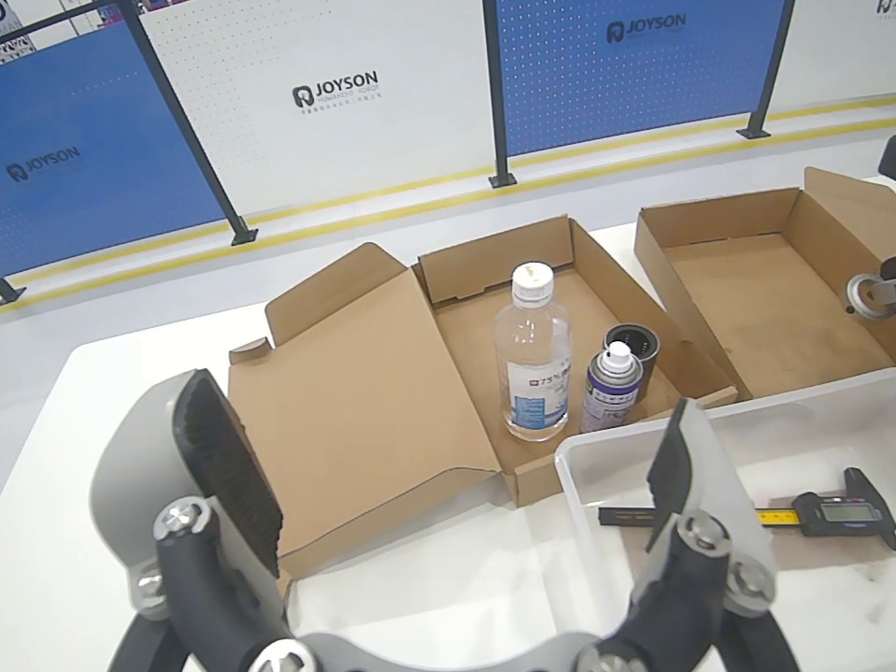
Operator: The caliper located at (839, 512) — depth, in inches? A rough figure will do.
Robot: That's 14 in.
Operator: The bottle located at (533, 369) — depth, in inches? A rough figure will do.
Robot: That's 15 in.
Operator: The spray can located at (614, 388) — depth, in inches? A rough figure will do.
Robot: That's 14 in.
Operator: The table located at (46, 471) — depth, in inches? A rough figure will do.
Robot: That's 20 in.
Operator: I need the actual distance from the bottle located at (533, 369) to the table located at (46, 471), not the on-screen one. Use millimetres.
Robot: roughly 591 mm
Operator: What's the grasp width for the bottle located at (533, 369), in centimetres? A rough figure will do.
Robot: Around 6 cm, I'd say.
